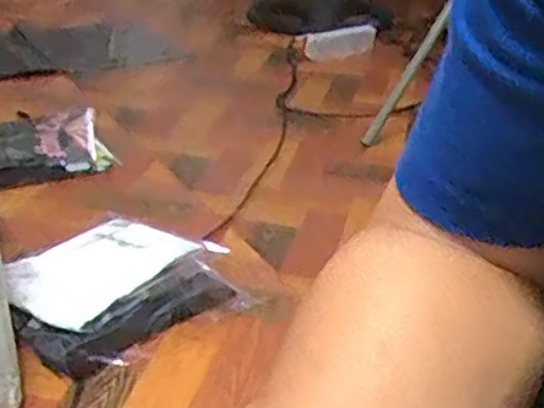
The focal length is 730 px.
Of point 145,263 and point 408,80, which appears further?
point 408,80

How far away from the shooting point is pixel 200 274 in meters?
0.99

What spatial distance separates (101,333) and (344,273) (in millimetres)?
635

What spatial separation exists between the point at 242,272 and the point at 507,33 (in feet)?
2.62

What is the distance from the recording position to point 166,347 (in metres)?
0.90

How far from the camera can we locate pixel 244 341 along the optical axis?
91.4 centimetres

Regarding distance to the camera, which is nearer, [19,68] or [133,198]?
[133,198]

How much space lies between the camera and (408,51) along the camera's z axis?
2.26 metres

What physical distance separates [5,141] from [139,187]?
0.838 feet

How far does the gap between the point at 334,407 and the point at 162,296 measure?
726 mm

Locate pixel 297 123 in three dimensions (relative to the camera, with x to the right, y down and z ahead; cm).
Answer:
(5.5, -17.0, 155.1)

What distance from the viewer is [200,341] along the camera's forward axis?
2.987ft

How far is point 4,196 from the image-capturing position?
3.932 feet

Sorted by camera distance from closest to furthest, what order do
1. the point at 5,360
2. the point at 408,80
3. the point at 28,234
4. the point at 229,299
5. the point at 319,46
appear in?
the point at 5,360 → the point at 229,299 → the point at 28,234 → the point at 408,80 → the point at 319,46

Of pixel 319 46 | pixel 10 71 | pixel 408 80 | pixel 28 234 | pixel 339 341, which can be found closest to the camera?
pixel 339 341

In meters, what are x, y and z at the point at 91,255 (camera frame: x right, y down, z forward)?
(-0.241, 0.068, 0.996)

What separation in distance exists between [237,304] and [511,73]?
749mm

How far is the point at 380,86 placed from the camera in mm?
1947

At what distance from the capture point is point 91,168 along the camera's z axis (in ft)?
4.33

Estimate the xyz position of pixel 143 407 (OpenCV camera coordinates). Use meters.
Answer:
(-0.140, 0.221, 0.811)

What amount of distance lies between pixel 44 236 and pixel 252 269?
380mm

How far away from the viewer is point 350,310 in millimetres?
282

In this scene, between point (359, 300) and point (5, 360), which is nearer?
point (359, 300)
